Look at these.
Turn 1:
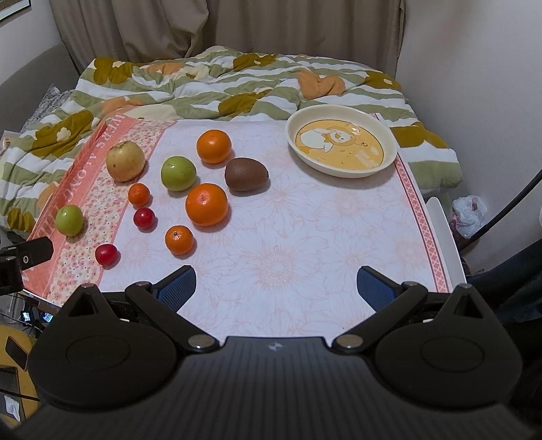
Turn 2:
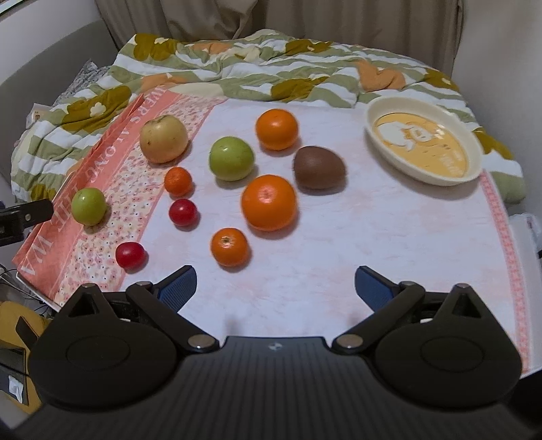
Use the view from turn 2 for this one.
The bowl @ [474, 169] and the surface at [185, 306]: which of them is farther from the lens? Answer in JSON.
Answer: {"value": "bowl @ [474, 169]"}
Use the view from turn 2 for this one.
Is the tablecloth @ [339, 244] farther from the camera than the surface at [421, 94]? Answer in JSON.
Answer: {"value": false}
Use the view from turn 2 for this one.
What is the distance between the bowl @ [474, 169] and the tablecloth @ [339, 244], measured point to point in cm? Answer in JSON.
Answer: {"value_cm": 24}
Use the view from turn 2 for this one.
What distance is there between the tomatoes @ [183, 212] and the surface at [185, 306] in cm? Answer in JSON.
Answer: {"value_cm": 10}
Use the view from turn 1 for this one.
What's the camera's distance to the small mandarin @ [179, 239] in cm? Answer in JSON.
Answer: {"value_cm": 30}
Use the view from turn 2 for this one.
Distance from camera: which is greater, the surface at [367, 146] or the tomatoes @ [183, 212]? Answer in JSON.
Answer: {"value": "surface at [367, 146]"}
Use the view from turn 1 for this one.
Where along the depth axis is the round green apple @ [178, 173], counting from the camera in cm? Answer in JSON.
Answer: {"value_cm": 35}
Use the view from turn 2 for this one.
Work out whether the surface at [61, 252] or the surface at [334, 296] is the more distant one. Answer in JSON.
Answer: {"value": "surface at [61, 252]"}
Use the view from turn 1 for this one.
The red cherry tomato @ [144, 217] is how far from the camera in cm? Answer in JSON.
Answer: {"value_cm": 32}
